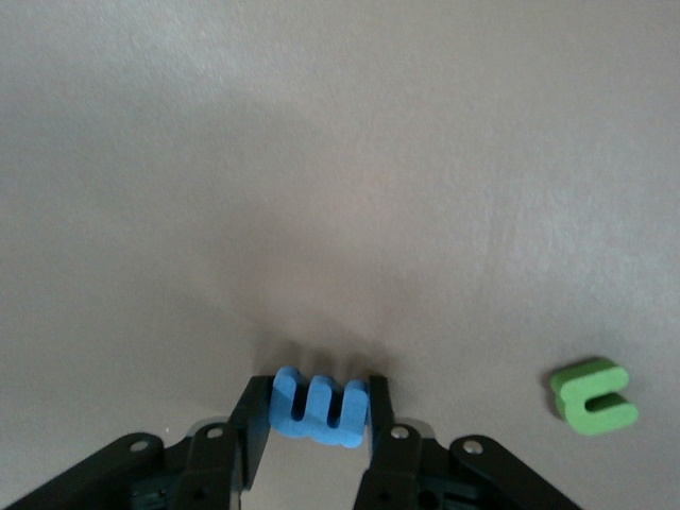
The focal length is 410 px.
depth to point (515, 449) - 0.157 meters
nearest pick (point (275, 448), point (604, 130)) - Point (604, 130)
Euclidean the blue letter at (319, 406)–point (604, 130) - 0.135 meters
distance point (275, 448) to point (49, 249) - 0.113 meters
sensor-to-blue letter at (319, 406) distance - 0.145 meters
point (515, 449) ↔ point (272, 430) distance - 0.094 meters
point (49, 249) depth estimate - 0.149 meters
